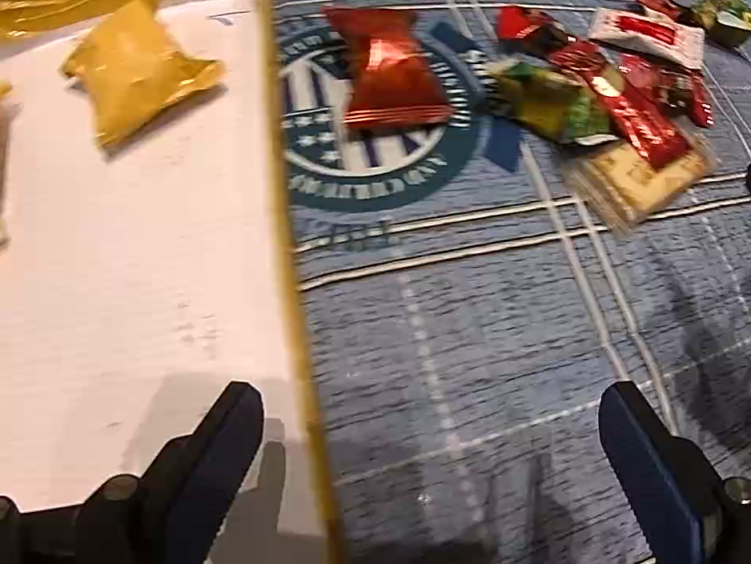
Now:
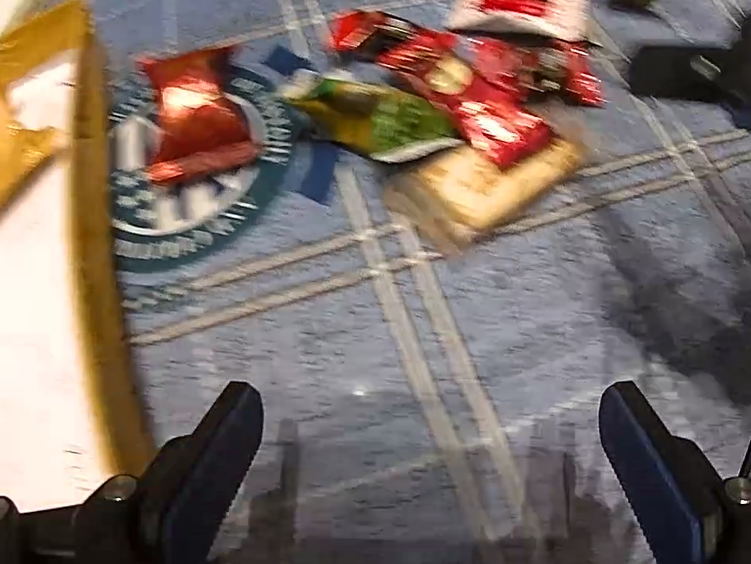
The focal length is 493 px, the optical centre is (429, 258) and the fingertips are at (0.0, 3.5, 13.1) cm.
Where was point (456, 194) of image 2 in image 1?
[624, 181]
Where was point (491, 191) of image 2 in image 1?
[647, 183]
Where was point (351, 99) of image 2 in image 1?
[548, 86]
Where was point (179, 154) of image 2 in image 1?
[380, 104]
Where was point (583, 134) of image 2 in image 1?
[704, 149]
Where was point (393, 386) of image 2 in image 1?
[582, 334]
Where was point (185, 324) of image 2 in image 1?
[383, 264]
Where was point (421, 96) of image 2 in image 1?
[591, 94]
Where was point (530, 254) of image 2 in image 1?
[671, 239]
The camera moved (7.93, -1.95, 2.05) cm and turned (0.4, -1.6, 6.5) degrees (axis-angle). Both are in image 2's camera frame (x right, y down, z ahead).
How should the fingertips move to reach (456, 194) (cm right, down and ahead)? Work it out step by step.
Match in image 1: (624, 181)
Lens distortion: too large to triangulate
Depth ≈ 18.6 cm
Right of the camera = (x − centre x) × depth / focal length = (456 − 429) × 18.6 / 493 = 1.0 cm
Down from the camera = (y − centre y) × depth / focal length = (194 − 258) × 18.6 / 493 = -2.4 cm
Offset = (right, down, depth) − fingertips = (1.0, -2.4, 18.6) − (0.0, 3.5, 13.1) = (1.0, -5.9, 5.5) cm
Between the fingers? no
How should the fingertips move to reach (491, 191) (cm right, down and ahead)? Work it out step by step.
Match in image 1: (647, 183)
Lens distortion: too large to triangulate
Depth ≈ 18.7 cm
Right of the camera = (x − centre x) × depth / focal length = (491 − 429) × 18.7 / 493 = 2.4 cm
Down from the camera = (y − centre y) × depth / focal length = (191 − 258) × 18.7 / 493 = -2.5 cm
Offset = (right, down, depth) − fingertips = (2.4, -2.5, 18.7) − (0.0, 3.5, 13.1) = (2.4, -6.0, 5.6) cm
Between the fingers? no
